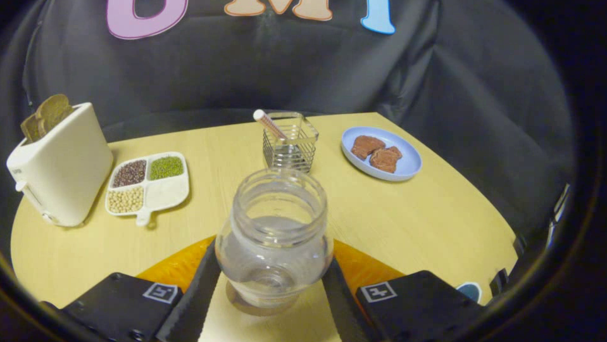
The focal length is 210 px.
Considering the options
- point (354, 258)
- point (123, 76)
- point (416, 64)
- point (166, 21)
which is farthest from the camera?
point (416, 64)

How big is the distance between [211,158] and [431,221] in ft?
1.54

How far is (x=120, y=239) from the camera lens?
7.76 inches

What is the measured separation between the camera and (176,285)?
7.4 centimetres

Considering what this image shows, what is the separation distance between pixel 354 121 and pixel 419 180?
0.31 m

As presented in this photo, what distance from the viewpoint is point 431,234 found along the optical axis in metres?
0.33

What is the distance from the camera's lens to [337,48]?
23.37 inches

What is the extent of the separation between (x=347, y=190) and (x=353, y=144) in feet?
0.55

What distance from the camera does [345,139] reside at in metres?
0.49

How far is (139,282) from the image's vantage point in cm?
6.0

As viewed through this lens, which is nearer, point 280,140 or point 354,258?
point 354,258

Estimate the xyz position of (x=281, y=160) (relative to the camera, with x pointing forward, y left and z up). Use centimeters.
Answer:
(34.8, 3.6, 2.0)

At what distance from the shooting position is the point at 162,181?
289 mm

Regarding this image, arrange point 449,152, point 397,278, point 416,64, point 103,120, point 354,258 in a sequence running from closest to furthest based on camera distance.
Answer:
point 397,278 → point 354,258 → point 103,120 → point 416,64 → point 449,152

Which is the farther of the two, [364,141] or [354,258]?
[364,141]

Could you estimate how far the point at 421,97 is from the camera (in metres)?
0.99

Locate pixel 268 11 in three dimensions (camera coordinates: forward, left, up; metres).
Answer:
(0.414, 0.078, 0.519)

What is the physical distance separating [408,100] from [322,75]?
0.59 meters

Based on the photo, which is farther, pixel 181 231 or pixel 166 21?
pixel 166 21

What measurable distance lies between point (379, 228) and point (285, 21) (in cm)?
65.0

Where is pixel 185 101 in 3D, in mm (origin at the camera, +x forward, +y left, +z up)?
(514, 345, 236)

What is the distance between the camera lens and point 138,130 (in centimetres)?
49.4

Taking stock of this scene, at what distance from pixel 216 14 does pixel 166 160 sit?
0.46 m
